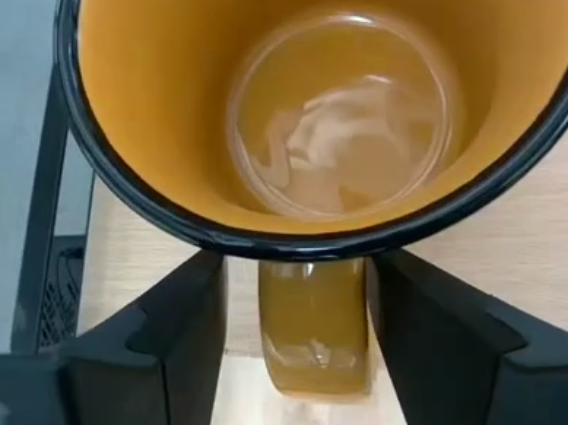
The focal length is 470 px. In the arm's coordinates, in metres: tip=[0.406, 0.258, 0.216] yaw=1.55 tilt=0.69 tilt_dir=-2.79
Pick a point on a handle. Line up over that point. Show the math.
Handle: at (317, 335)
Spot straight below the gripper: (293, 260)
Error right in the image ≈ 0.004 m
Error up in the image ≈ -0.016 m
Image right, in the arm's axes = (cos(yaw), sin(yaw)) = (cos(1.55), sin(1.55)) = (0.021, 1.000)
Image up, in the arm's axes = (-sin(yaw), cos(yaw)) = (-1.000, 0.021)
Move = error right × image right + error up × image up = 0.004 × (0.021, 1.000) + (-0.016) × (-1.000, 0.021) = (0.016, 0.004) m
Target = tip + move = (0.406, 0.258) + (0.016, 0.004) = (0.422, 0.262) m
Distance to move = √(0.016² + 0.004²) = 0.016 m
Lined up before moving (within 0.02 m)? 0.016 < 0.02, so yes
